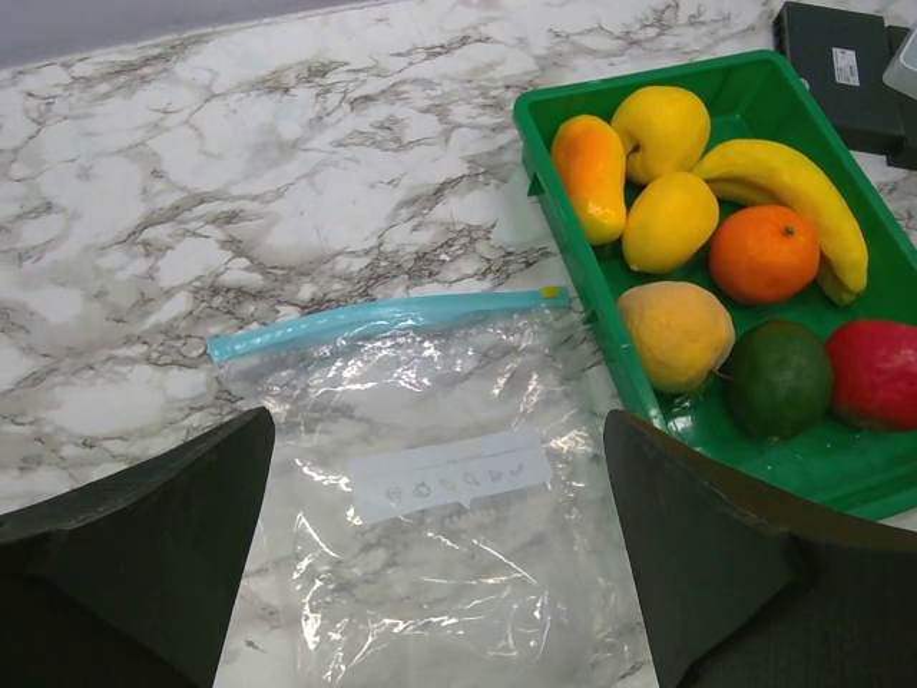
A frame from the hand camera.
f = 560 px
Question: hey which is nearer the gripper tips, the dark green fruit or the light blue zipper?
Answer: the light blue zipper

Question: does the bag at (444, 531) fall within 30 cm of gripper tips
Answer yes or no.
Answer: yes

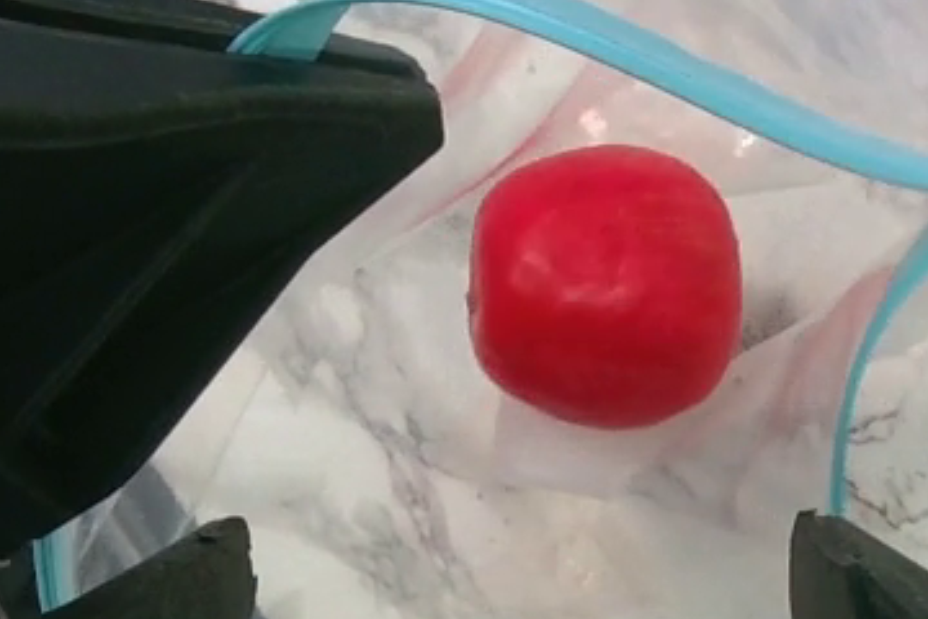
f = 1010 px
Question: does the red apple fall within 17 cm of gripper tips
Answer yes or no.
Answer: yes

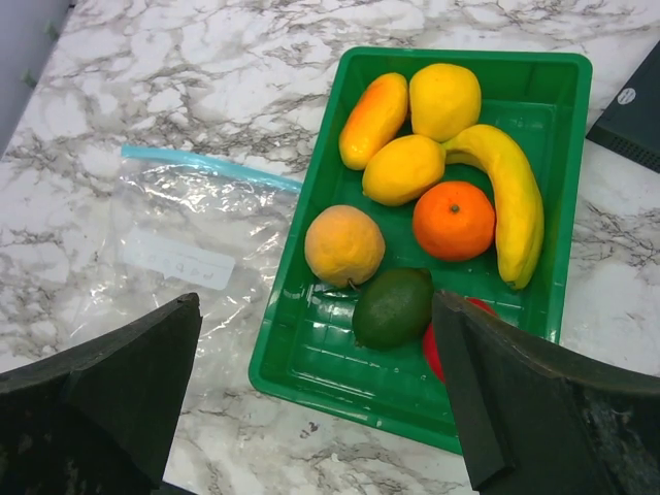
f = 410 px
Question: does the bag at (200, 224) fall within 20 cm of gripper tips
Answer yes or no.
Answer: no

